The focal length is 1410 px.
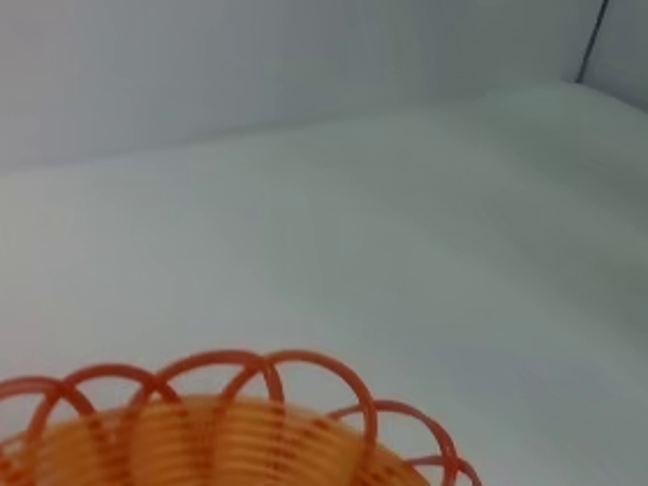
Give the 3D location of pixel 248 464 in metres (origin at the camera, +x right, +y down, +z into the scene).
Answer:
(-0.022, 0.065, 0.422)

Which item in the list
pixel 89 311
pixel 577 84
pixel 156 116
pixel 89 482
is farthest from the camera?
pixel 577 84

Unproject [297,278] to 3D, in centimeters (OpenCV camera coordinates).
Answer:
(-1.0, 1.4, 56.5)

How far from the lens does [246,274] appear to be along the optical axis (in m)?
0.557

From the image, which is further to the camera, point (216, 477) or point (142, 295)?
point (142, 295)

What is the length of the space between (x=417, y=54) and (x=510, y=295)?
22.3 cm

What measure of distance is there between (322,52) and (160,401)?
0.328 meters

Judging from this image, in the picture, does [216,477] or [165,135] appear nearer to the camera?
[216,477]

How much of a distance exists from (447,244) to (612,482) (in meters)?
0.180

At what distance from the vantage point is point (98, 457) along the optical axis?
40.3cm

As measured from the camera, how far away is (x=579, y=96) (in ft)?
2.983

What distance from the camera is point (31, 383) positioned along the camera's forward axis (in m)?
0.389

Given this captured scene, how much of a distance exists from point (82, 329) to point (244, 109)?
0.221 metres

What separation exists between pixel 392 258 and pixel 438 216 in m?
0.064

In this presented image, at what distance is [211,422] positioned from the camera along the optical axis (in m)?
0.425

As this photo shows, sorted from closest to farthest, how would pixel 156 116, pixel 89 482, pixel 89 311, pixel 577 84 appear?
1. pixel 89 482
2. pixel 89 311
3. pixel 156 116
4. pixel 577 84

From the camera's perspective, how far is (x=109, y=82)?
611mm

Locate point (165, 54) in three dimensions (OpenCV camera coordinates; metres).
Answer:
(-0.069, -0.083, 0.627)

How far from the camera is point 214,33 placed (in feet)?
2.113

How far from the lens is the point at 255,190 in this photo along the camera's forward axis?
63.6cm

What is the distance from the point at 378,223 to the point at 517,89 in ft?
0.926

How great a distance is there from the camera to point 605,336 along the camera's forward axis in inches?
22.98

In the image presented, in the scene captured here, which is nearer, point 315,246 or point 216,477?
point 216,477
